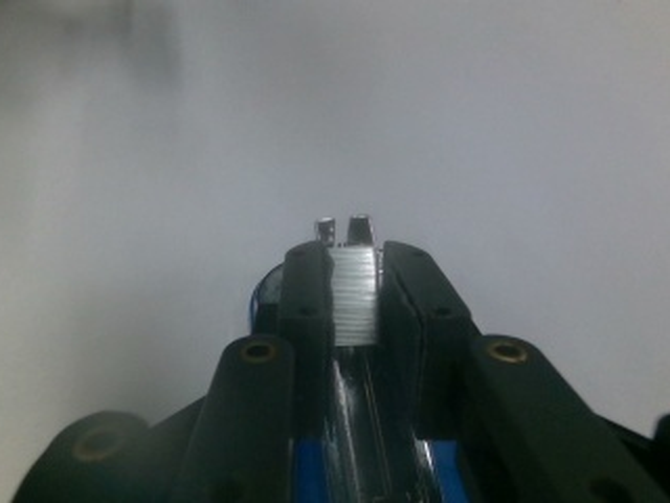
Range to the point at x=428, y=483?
3.0 inches
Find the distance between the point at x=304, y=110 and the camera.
7.9 inches
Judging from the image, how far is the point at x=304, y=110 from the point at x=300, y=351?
5.8 inches
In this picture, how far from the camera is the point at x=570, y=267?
6.3 inches
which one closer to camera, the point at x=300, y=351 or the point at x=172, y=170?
the point at x=300, y=351
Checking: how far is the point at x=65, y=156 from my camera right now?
7.2 inches
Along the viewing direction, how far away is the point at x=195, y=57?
8.7 inches
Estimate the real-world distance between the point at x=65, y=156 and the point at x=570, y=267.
7.9 inches
